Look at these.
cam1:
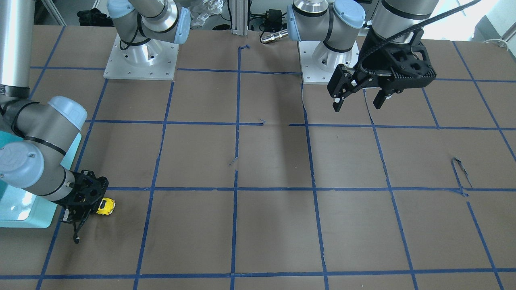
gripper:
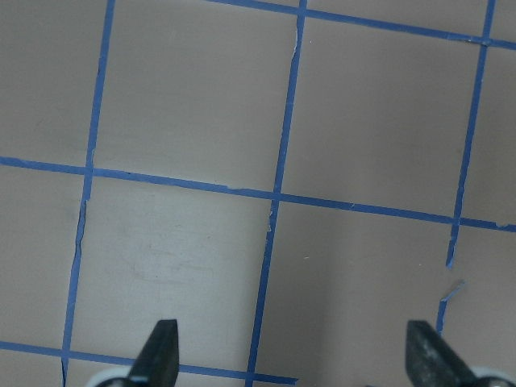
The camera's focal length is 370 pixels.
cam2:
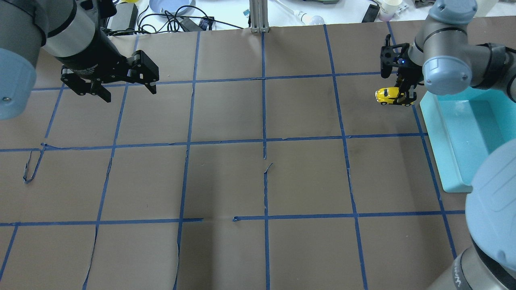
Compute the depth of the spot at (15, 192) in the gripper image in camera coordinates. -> Judging by eye, the spot at (15, 192) in the gripper image is 472 mm from the camera.
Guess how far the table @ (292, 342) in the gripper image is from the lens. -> The camera's distance to the table @ (292, 342) in the gripper image comes out to 493 mm.
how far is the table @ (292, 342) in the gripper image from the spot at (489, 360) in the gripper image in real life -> distance from the spot at (489, 360) in the gripper image to the table @ (292, 342) in the gripper image is roughly 272 mm
